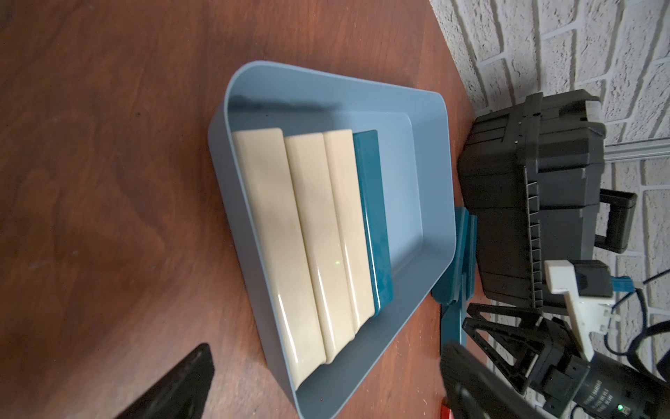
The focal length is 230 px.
- What lateral correction lines the TCP up with the big black toolbox at [525, 199]?
- right by 12.6 in
- I need the approach-axis distance from the fingertips to the big black toolbox at [525, 199].
- 11.5 in
- Report the distance the storage box at [399, 164] lies ahead of the fingertips along the gripper's heading.
- 8.3 in
- Checking alignment with the storage box at [399, 164]: does the arm go left or right?
- right
